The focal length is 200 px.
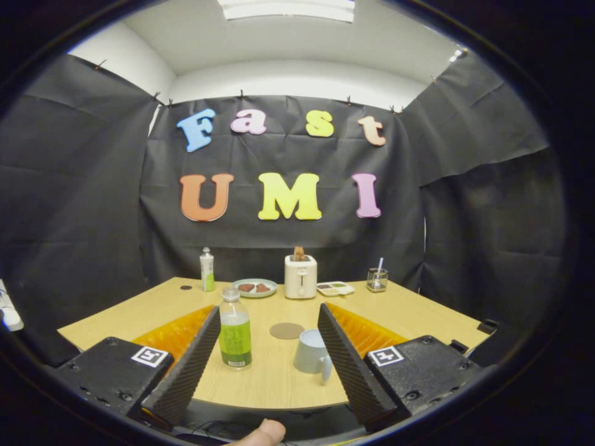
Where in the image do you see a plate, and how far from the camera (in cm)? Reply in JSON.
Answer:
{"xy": [255, 288], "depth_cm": 81.9}

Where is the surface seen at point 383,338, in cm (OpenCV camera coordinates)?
(5.2, 7.4, 8.7)

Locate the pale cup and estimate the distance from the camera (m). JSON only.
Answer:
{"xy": [311, 352], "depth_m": 0.275}

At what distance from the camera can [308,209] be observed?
1082mm

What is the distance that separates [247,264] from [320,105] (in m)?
1.298

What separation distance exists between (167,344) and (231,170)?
1.109m

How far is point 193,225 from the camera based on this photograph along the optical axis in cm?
98.7

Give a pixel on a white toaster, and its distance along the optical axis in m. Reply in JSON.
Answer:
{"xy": [300, 276], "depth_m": 0.737}

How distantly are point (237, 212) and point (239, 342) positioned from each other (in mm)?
854

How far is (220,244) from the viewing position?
0.999 meters

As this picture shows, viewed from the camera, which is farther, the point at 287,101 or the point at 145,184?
the point at 287,101

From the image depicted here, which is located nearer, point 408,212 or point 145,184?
point 145,184

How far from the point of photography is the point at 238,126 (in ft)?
3.538

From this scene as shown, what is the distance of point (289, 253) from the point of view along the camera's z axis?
3.423 ft

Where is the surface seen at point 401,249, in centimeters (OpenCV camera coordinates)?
(65.3, 18.5, 111.4)

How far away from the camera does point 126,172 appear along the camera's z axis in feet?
2.475

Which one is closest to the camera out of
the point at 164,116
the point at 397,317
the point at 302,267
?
the point at 397,317

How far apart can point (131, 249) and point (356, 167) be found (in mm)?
1402

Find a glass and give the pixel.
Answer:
[377, 280]

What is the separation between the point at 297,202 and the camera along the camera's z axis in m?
1.081

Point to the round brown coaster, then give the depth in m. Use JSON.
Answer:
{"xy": [286, 331], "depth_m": 0.457}

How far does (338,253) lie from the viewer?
1076 mm

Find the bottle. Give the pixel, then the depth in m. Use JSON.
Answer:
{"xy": [235, 328], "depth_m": 0.262}
